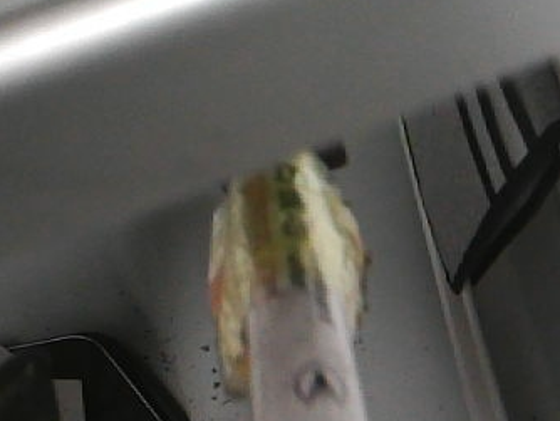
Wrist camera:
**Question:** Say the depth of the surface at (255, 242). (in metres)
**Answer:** 0.130

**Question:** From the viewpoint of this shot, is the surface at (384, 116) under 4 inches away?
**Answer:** yes

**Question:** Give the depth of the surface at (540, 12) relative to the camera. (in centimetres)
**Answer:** 4.8

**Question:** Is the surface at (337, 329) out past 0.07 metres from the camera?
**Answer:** yes

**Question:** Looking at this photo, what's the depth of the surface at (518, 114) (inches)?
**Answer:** 17.4

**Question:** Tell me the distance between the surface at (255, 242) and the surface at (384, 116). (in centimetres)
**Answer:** 7.8

